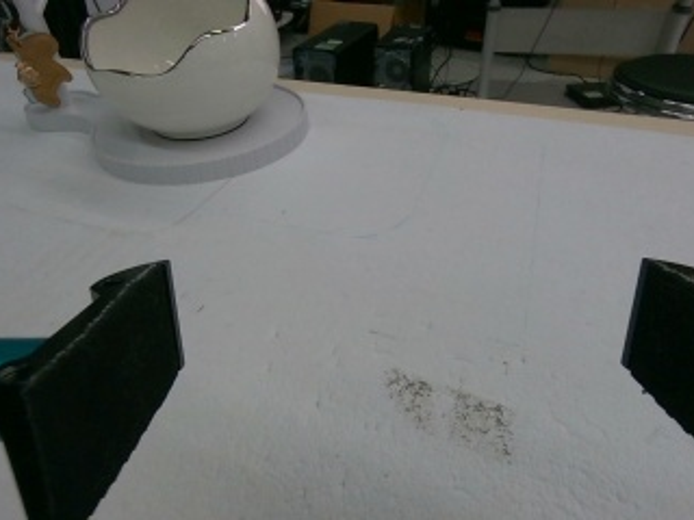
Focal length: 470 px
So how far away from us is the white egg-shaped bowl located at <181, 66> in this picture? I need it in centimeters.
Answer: 28.8 cm.
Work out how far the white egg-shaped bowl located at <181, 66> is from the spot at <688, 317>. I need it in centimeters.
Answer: 29.4 cm.
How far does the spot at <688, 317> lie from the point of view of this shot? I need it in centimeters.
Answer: 7.5 cm.
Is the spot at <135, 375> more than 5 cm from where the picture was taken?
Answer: Yes.
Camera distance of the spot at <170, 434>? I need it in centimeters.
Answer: 17.9 cm.
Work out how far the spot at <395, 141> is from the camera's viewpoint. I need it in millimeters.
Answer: 361 mm.
